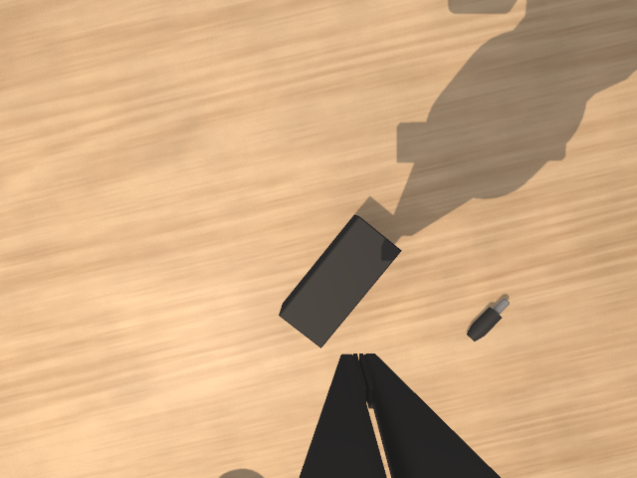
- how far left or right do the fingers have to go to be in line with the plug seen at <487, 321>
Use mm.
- 97 millimeters to the right
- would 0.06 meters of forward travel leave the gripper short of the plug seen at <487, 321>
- Yes
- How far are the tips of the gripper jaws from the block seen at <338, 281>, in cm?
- 8 centimeters
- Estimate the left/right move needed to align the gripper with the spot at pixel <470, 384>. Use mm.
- 92 millimeters to the right
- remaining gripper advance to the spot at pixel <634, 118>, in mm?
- 110 millimeters
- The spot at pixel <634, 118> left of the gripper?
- No
